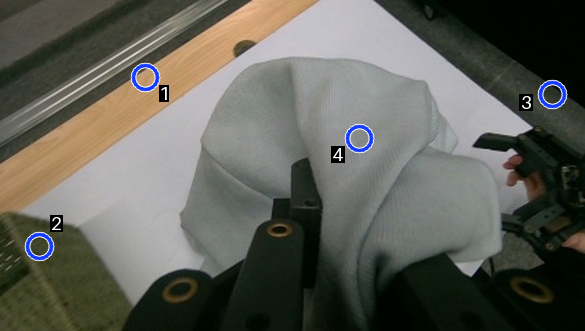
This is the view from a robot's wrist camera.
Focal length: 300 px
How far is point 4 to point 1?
approx. 51.9 cm
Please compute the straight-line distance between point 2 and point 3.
approx. 160.9 cm
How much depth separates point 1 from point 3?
approx. 68.1 cm
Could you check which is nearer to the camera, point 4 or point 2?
point 4
